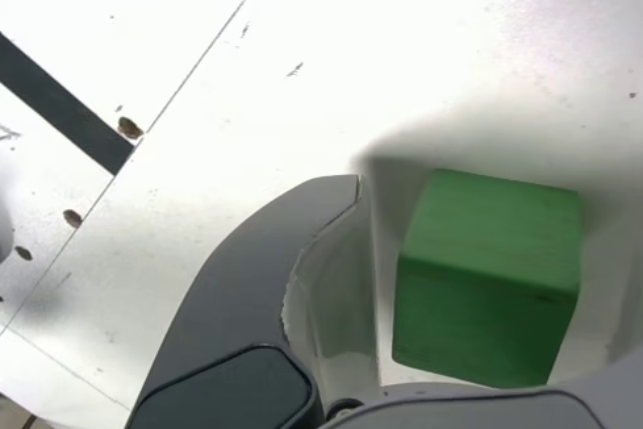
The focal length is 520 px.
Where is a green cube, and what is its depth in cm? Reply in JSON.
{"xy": [489, 280], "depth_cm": 11.0}
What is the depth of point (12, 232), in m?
0.231
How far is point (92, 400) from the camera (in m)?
0.323
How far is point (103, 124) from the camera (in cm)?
17.3
